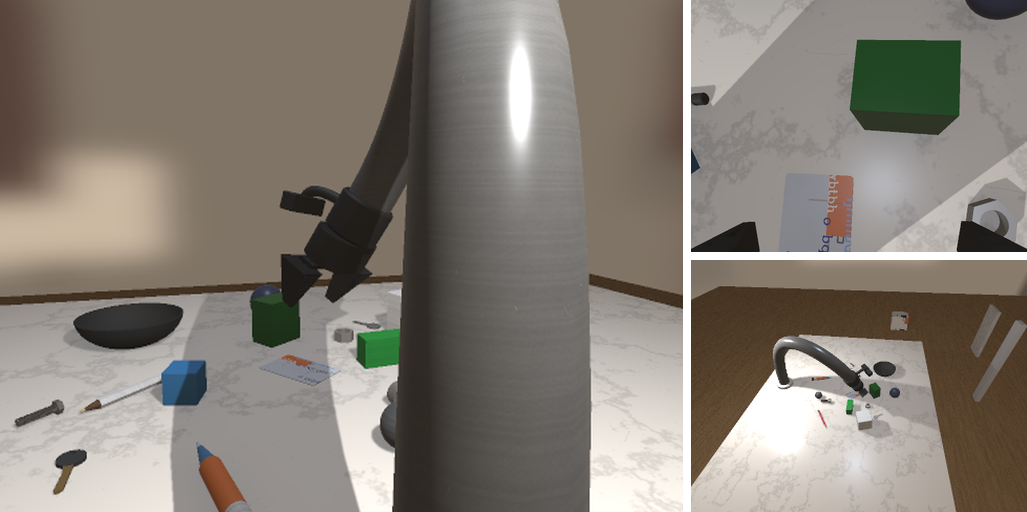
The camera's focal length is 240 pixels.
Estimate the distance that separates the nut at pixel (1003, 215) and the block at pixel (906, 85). 10 cm
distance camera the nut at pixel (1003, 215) 15 cm
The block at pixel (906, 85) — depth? 12 cm
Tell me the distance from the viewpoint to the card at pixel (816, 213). 18 cm
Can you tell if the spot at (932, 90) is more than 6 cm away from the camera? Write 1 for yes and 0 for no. 1
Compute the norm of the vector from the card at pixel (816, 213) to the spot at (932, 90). 12 cm
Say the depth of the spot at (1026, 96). 17 cm
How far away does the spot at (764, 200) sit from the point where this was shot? 19 cm
